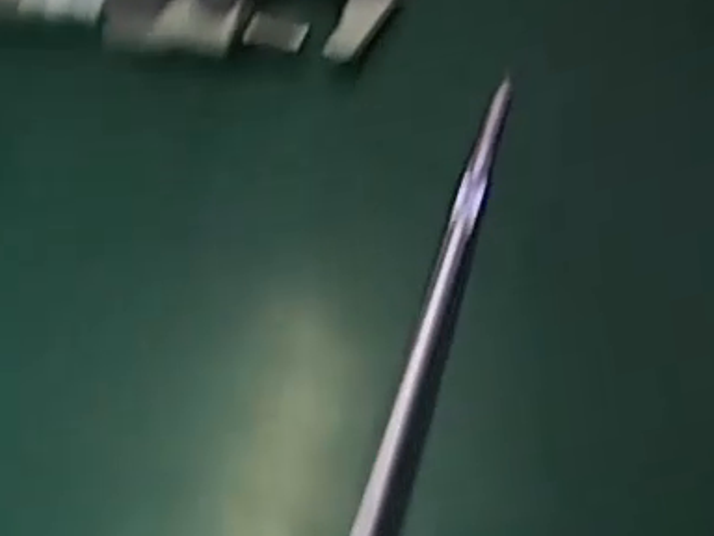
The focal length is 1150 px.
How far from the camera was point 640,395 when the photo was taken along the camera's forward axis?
455mm

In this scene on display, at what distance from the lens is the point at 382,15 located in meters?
0.378

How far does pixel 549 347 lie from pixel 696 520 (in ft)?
0.287

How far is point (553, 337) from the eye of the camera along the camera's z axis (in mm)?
454

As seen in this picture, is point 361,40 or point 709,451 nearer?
point 361,40

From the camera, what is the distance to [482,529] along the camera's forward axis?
45.5 centimetres

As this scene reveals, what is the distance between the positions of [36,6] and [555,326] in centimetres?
22.6

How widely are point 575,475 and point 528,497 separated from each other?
20mm

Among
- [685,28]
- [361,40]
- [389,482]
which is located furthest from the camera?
[685,28]

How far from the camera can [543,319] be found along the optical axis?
1.486 ft

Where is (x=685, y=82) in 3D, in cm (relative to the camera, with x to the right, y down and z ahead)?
(11.7, -6.6, 43.8)

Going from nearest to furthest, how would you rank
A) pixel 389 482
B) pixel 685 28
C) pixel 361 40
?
pixel 389 482 → pixel 361 40 → pixel 685 28

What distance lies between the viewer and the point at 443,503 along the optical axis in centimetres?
45.1

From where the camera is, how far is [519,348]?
0.454m

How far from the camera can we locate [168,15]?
1.231 feet

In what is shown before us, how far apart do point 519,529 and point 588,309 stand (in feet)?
0.294

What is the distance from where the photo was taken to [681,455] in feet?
1.509

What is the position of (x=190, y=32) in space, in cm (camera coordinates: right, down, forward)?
(-5.5, -7.7, 37.6)

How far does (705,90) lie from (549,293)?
0.091 meters

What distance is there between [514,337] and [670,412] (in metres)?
0.066

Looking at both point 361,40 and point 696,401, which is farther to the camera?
point 696,401

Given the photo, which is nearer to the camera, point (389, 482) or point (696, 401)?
point (389, 482)

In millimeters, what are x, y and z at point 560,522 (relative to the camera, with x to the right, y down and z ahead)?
(79, 99, 456)
